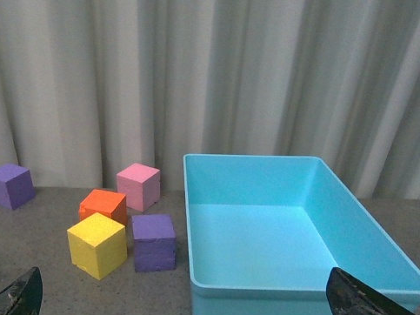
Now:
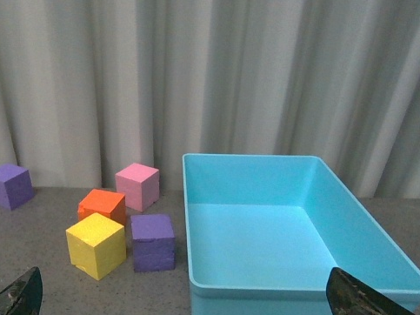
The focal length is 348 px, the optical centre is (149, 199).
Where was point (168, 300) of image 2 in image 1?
[169, 300]
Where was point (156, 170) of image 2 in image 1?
[157, 171]
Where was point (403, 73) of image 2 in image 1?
[404, 74]
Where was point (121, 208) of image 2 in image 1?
[122, 208]
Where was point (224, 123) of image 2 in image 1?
[225, 123]
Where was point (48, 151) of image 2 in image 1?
[49, 151]
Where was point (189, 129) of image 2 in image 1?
[190, 129]
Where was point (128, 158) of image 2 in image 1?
[129, 159]
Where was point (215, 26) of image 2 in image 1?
[216, 27]
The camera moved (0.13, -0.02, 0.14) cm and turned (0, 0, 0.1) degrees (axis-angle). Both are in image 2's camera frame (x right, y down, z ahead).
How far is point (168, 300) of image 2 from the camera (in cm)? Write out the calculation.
Match in image 1: (169, 300)
Lens distortion: small
Corrected for the turn = (169, 300) rotated by (0, 0, -0.1) degrees = (169, 300)
Shift in x = 169 - 168 = 1 px, too small to triangulate
Depth ≈ 44.9 cm
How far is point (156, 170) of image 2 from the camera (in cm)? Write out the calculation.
Match in image 1: (157, 171)
Lens distortion: small
Corrected for the turn = (157, 171) rotated by (0, 0, -0.1) degrees = (157, 171)
Shift in x = 157 - 156 = 1 px, too small to triangulate
Depth ≈ 64.9 cm
